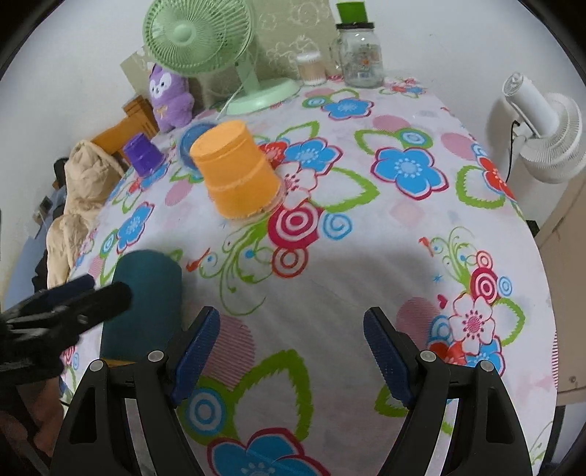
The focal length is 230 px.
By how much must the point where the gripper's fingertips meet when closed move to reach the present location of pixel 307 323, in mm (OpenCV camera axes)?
(10, 13, 18)

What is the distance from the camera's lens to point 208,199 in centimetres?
25.0

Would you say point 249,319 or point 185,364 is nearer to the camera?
point 185,364

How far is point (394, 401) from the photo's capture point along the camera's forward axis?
0.104 metres

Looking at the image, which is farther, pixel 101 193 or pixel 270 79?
pixel 101 193

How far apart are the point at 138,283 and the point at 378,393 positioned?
7.46 inches

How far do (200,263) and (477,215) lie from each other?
0.263m

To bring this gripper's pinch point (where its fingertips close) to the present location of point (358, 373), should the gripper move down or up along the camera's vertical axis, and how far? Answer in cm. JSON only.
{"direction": "down", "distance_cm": 4.0}

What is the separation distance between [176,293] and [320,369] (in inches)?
5.10

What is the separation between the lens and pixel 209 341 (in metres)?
0.097

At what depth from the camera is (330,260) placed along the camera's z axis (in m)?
0.168

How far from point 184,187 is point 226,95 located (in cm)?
39.5

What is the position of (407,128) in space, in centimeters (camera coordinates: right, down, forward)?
(15.1, -15.9, 23.5)

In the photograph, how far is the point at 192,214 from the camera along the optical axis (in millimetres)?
245

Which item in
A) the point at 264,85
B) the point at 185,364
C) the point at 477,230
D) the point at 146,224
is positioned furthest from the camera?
the point at 264,85

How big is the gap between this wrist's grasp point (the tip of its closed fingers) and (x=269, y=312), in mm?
35

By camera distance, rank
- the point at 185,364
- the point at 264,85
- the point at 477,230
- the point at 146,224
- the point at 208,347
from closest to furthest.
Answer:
the point at 185,364
the point at 208,347
the point at 477,230
the point at 146,224
the point at 264,85

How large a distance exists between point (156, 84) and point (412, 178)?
0.611m

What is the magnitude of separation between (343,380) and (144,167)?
1.481ft

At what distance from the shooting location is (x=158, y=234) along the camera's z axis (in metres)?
0.247

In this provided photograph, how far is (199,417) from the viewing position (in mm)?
125

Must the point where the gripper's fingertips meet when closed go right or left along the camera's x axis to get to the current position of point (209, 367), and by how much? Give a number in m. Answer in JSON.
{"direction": "left", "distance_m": 0.063}

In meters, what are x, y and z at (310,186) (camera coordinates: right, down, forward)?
(0.019, -0.063, 0.215)

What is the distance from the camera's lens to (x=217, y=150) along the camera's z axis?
15.1 cm

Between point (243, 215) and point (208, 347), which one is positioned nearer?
point (208, 347)

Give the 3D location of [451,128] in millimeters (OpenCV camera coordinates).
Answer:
(222, -169, 220)

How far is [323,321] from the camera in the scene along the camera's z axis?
0.145m
